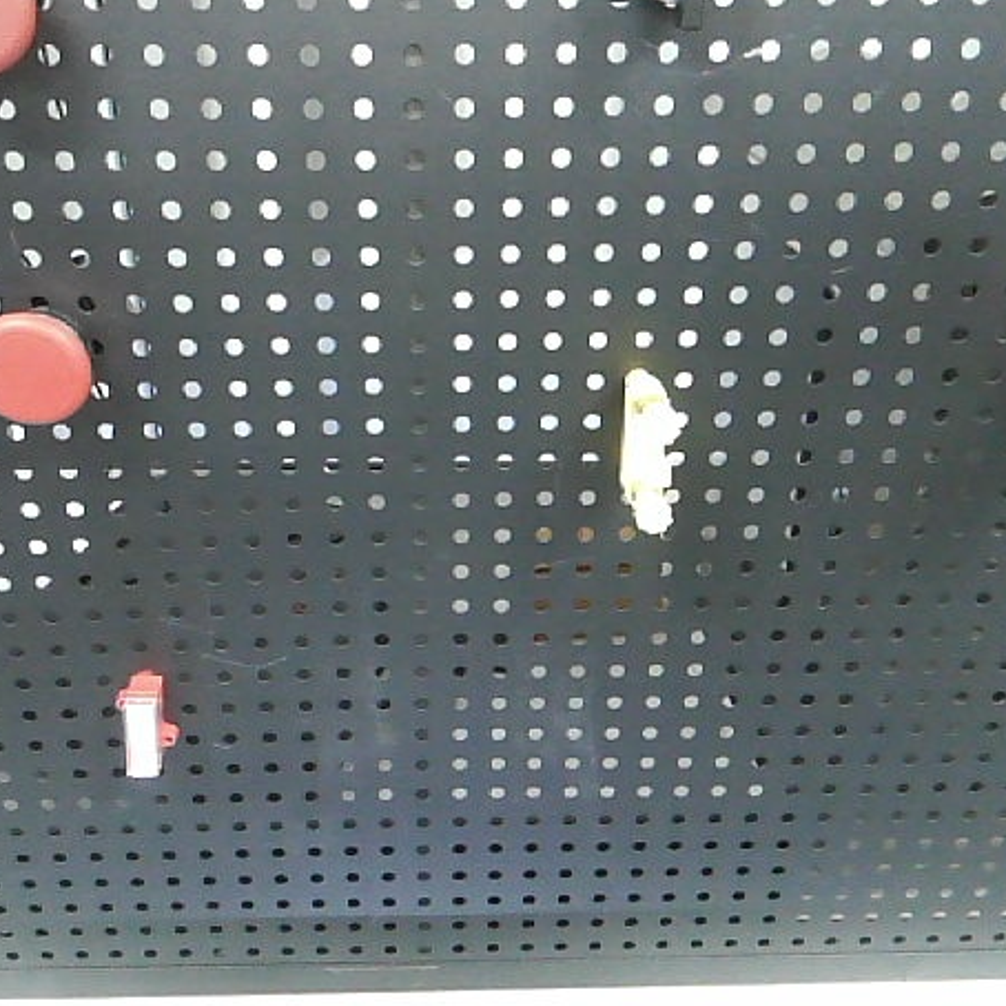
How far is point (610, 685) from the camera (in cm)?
44.3
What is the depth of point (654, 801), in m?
0.474
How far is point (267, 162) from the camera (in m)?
0.350
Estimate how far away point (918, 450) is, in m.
0.406
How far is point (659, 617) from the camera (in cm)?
43.1
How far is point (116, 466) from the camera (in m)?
0.393
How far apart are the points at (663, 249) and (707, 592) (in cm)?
13.9
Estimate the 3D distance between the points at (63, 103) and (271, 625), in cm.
20.3
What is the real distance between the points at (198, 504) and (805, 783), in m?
0.284
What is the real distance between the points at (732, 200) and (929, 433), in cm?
12.1
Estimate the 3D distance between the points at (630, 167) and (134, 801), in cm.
32.9
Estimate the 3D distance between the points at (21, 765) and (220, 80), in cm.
29.1
